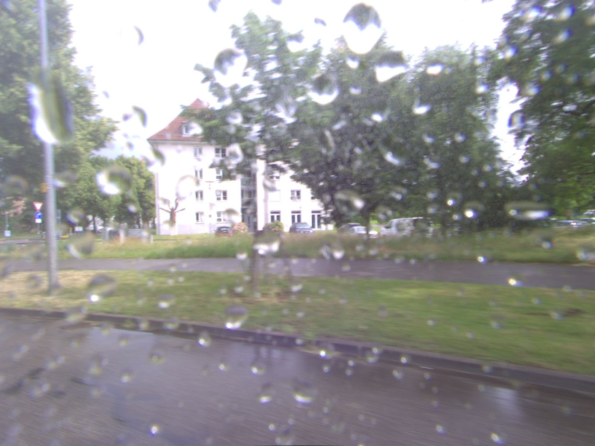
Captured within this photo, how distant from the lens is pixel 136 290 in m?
8.20

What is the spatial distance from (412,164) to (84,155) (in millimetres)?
11516

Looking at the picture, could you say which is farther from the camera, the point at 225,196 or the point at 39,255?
the point at 225,196

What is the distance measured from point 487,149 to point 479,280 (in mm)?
11809

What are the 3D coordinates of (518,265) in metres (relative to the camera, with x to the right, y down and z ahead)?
(6.59, 1.21, 10.87)

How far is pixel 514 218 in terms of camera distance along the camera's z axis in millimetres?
20079

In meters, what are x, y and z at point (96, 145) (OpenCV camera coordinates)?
(-5.99, -2.21, 10.88)

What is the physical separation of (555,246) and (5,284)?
1635 cm

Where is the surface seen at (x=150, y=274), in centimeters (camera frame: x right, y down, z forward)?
(-434, 146, 1076)

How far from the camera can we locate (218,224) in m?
48.0

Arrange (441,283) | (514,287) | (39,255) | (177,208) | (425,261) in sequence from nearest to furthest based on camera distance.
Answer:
(514,287) → (441,283) → (425,261) → (39,255) → (177,208)

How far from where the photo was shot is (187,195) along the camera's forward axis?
155ft

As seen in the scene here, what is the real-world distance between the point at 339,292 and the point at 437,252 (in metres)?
7.26

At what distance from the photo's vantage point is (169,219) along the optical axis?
4672 centimetres

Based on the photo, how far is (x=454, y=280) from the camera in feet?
28.9

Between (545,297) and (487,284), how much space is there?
1346 mm

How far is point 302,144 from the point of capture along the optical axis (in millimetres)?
7398

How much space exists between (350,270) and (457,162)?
1219 centimetres

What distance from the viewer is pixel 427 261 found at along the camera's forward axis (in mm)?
12060

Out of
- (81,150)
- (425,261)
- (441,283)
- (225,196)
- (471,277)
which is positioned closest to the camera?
(441,283)

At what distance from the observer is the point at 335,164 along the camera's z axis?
15.1 meters

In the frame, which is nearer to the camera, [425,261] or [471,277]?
[471,277]

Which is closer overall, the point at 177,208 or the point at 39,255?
the point at 39,255
